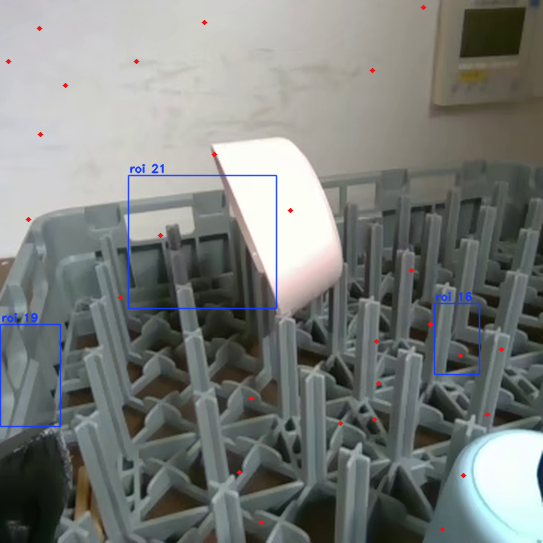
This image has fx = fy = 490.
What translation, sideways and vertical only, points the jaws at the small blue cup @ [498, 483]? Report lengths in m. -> Right: 0.071 m and down: 0.069 m
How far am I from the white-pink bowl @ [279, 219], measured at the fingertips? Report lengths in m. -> 0.185 m
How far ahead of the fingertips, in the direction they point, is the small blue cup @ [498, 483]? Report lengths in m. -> 0.053 m
